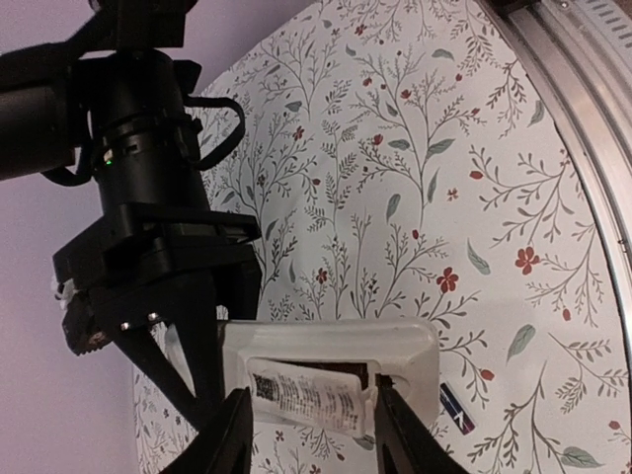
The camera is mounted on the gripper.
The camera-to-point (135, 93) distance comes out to 14 centimeters.
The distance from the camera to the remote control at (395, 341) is 12 centimeters.
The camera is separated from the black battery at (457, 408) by 21 centimeters.
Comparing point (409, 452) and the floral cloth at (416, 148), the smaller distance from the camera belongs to point (409, 452).
